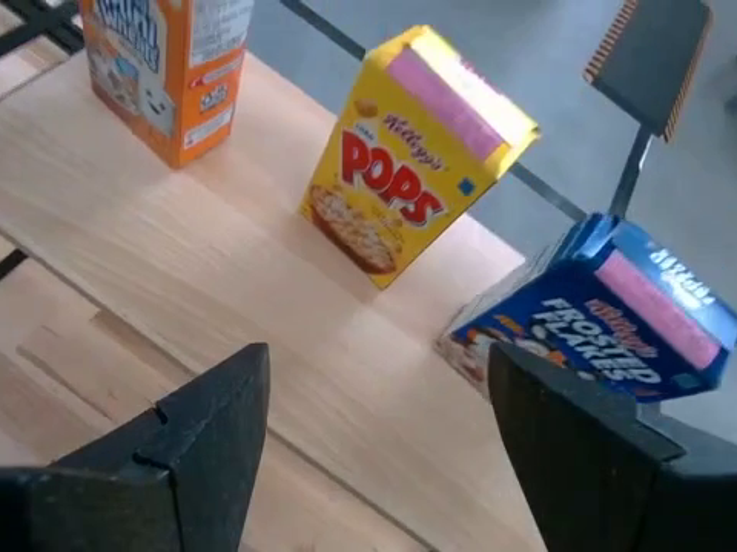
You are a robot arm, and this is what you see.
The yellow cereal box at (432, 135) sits 0.13 m from the gripper's fingertips.
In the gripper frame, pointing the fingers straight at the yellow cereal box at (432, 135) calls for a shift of 0.03 m to the right and 0.04 m up.
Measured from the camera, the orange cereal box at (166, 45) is 0.22 m away.
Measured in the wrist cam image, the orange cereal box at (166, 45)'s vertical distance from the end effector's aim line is 0.07 m up.
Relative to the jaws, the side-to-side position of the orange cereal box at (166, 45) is 0.09 m to the left.
